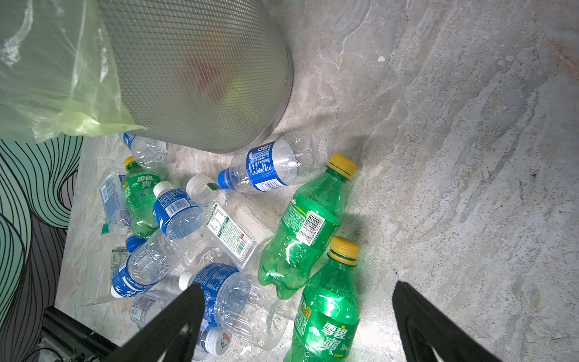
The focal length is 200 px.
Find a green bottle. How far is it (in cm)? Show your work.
Location: (328, 311)
Opposite edges: (302, 296), (359, 313)
Apparent size = sqrt((359 - 302)^2 + (313 - 296)^2) = 59 px
Physical size: about 5.7 cm
Distance = focal length * physical size / apparent size = 200 * 5.7 / 59 = 19.3 cm
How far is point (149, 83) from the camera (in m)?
0.161
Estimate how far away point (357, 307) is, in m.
0.203
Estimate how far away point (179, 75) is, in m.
0.173
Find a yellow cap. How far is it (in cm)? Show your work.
Location: (338, 163)
Opposite edges: (331, 158), (354, 173)
Apparent size = sqrt((354 - 331)^2 + (173 - 158)^2) = 27 px
Physical size: about 2.9 cm
Distance = focal length * physical size / apparent size = 200 * 2.9 / 27 = 21.5 cm
